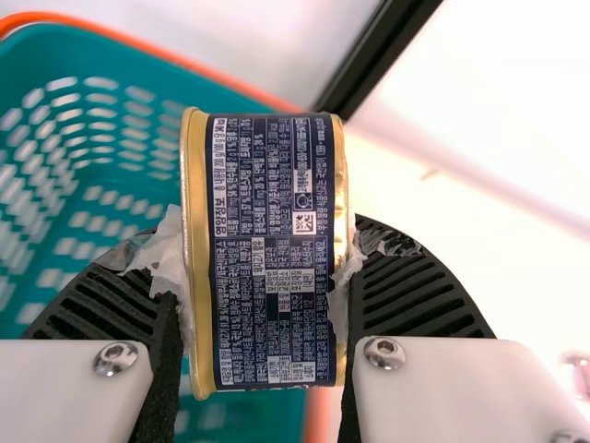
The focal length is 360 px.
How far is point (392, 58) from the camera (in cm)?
38.0
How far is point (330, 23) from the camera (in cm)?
40.2
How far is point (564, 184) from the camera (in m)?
0.554
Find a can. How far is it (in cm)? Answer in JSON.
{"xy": [273, 250], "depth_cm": 10.0}
